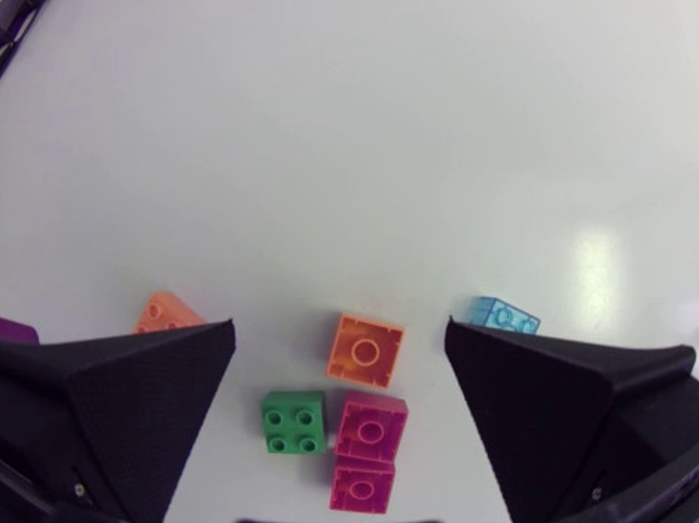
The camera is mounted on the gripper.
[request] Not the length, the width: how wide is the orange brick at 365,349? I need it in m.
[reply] 0.033 meters.
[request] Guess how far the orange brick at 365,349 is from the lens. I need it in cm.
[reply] 16.2 centimeters.
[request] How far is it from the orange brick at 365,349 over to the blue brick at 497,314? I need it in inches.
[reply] 2.7 inches.
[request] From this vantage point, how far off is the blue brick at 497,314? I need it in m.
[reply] 0.152 meters.
